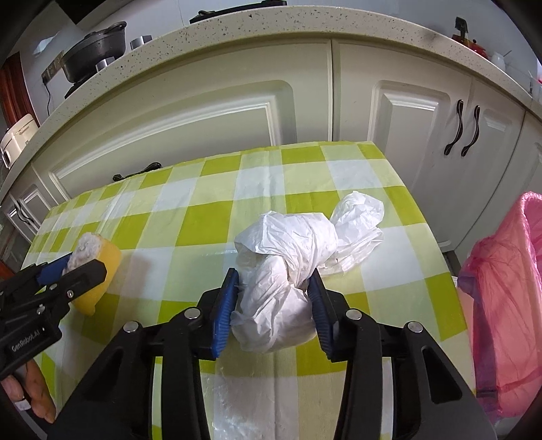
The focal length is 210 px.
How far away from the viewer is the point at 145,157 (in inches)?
12.67

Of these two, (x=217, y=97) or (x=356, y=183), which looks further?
(x=217, y=97)

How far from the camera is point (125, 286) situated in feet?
0.554

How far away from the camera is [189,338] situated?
0.062 meters

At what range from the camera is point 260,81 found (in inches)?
9.53

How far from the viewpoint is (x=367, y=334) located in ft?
0.203

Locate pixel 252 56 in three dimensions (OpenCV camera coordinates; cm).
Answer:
(-2.4, -21.3, 21.0)

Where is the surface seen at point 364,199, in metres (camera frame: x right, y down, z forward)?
(0.073, -0.016, 0.152)

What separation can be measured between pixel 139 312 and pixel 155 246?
0.074 m

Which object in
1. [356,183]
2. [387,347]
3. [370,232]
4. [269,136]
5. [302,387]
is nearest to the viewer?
[387,347]

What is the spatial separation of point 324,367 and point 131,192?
0.339m

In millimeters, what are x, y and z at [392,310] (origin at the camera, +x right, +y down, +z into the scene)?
(91, 68, 127)

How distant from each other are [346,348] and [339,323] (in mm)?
12

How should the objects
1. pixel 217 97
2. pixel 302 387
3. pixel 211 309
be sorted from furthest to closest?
pixel 217 97
pixel 302 387
pixel 211 309

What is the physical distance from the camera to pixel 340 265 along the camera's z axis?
0.464 feet

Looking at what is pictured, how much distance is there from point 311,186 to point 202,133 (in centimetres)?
19.6

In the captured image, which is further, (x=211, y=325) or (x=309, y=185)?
(x=309, y=185)

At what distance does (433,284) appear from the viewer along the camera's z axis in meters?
0.132

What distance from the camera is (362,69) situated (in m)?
0.220

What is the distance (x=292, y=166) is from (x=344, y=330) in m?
0.215

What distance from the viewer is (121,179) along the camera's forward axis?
1.100ft

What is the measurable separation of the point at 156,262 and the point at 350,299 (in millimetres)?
181
